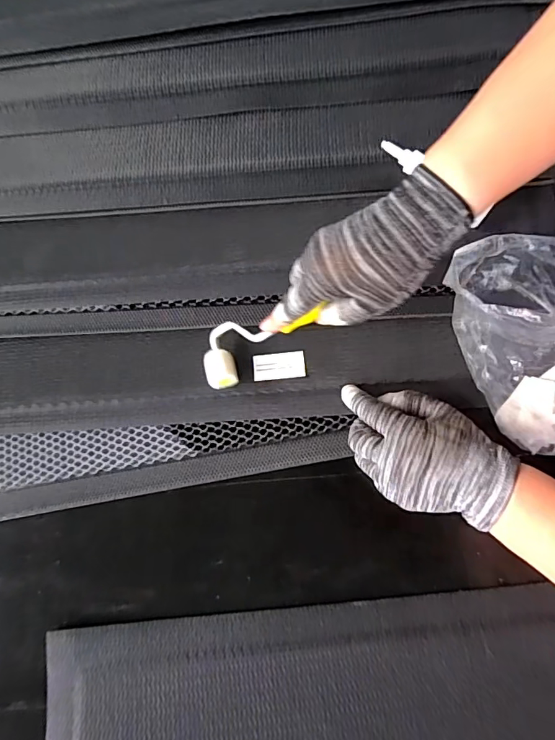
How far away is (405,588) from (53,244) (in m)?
0.485

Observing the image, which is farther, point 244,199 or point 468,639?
point 244,199

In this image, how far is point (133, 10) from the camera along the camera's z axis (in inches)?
18.59

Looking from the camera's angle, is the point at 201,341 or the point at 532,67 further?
the point at 201,341

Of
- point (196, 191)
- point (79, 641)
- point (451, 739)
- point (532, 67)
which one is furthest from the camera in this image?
point (196, 191)

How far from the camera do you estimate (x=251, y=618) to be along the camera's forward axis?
0.399m

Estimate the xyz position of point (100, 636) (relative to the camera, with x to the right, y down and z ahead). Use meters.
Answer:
(-0.157, 0.236, 0.400)

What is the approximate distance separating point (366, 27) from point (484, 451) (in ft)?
1.465

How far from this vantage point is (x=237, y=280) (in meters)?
0.453

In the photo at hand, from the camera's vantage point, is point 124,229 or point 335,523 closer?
point 335,523

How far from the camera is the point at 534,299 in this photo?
1.373 ft

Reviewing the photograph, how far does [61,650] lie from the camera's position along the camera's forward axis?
1.294 ft

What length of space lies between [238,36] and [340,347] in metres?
0.351

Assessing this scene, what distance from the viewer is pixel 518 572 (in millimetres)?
389

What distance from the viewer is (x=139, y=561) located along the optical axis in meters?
0.425

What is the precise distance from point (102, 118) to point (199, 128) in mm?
106

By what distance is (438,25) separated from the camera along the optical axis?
0.460m

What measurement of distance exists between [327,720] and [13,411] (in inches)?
15.69

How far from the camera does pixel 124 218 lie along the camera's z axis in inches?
18.72

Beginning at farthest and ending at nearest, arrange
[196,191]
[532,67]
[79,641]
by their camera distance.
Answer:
[196,191] > [79,641] > [532,67]

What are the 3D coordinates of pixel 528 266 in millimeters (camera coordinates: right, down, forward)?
(239, -99, 424)

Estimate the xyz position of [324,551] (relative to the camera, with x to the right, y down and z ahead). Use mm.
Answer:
(43, 167, 415)

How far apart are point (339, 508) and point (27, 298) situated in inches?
14.92
